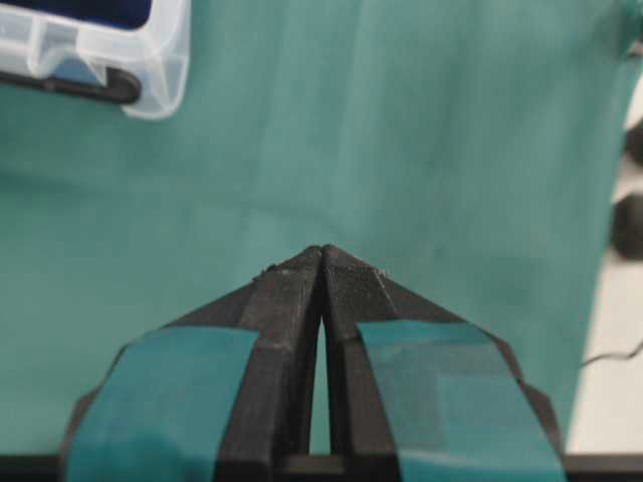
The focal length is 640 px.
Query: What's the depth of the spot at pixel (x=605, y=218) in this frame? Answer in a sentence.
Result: That's 529 mm.
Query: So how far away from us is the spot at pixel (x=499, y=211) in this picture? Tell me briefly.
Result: Approximately 509 mm.
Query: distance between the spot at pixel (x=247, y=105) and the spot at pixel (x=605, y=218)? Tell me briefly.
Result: Just about 308 mm.
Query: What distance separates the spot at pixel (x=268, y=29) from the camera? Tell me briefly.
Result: 471 mm from the camera.
